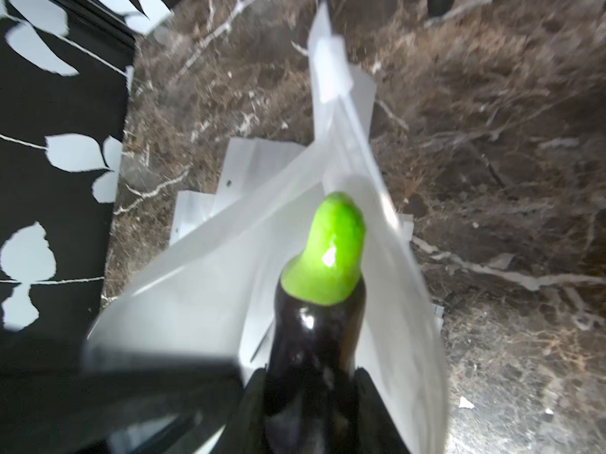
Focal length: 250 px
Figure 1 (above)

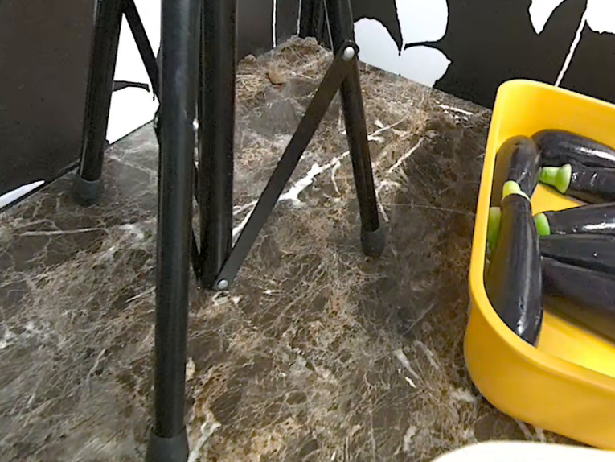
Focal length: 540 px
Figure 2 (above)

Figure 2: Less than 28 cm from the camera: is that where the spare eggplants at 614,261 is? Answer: No.
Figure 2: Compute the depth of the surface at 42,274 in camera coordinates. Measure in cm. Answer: Looks like 37.8 cm.
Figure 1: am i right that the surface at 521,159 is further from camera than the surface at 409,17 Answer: No.
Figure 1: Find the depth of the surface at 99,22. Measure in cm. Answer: Maybe 53.8 cm.
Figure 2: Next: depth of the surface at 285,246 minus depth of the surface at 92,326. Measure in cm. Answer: By about 6.2 cm.
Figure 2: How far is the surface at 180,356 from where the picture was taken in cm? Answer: 25.9 cm.
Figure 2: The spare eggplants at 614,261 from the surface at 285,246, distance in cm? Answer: Somewhere around 24.6 cm.
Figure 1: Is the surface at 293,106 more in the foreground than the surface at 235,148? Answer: Yes.
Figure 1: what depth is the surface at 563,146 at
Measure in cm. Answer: Roughly 13.9 cm.
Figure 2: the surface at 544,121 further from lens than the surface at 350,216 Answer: Yes.
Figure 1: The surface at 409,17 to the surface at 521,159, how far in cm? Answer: Roughly 13.4 cm in a straight line.
